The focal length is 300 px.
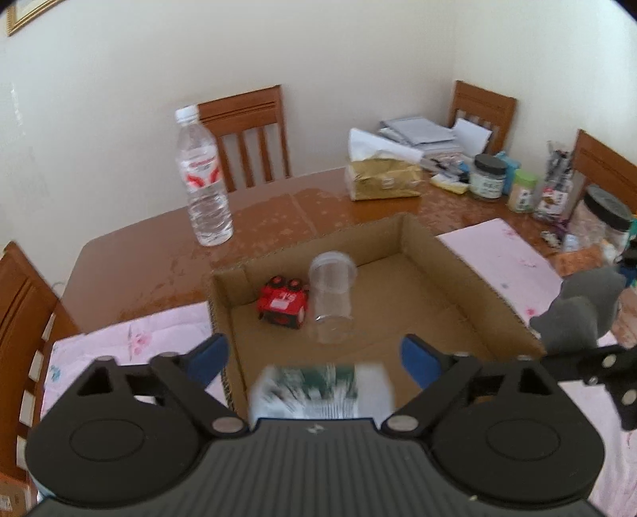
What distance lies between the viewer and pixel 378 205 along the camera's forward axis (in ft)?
1.674

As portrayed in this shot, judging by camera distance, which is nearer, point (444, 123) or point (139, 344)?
point (139, 344)

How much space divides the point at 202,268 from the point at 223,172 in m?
0.798

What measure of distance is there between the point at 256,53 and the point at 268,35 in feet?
0.296

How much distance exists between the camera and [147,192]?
1067mm

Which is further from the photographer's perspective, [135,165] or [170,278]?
[135,165]

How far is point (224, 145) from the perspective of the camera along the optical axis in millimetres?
1043

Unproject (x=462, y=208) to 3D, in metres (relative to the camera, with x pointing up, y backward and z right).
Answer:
(0.105, -0.487, 0.267)

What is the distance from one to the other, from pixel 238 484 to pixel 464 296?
0.984ft

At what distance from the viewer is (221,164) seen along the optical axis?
1.070 meters

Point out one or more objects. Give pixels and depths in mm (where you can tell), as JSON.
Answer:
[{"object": "red toy car", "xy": [283, 304], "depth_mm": 299}, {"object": "clear plastic jar", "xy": [333, 302]}, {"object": "open cardboard box", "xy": [470, 278], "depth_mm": 271}]

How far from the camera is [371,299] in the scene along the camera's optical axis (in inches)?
13.21

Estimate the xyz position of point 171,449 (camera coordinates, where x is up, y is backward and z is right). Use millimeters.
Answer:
(-38, -48, -30)

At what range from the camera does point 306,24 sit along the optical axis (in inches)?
34.38

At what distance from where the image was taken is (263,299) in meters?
0.314

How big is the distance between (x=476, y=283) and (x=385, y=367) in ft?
0.400

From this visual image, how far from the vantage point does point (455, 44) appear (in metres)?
1.054
